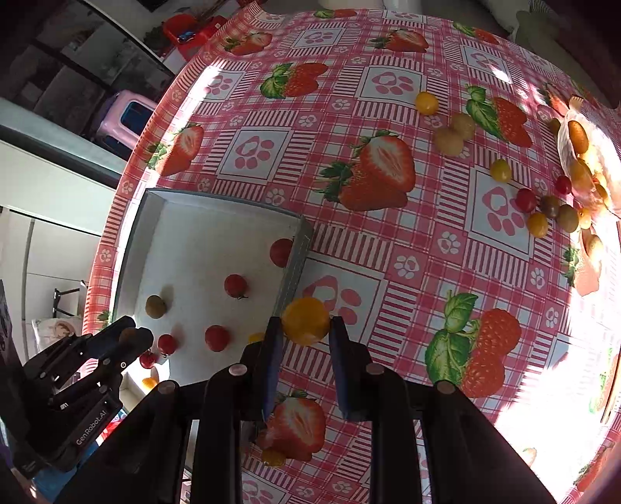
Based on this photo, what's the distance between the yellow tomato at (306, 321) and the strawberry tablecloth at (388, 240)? 10 centimetres
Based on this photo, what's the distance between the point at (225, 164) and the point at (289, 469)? 33 centimetres
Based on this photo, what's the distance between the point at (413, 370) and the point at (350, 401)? 12 centimetres
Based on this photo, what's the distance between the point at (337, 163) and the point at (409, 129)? 8 centimetres
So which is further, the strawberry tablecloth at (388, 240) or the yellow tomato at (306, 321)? the strawberry tablecloth
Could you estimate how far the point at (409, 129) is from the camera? 18 centimetres
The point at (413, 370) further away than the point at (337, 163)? no
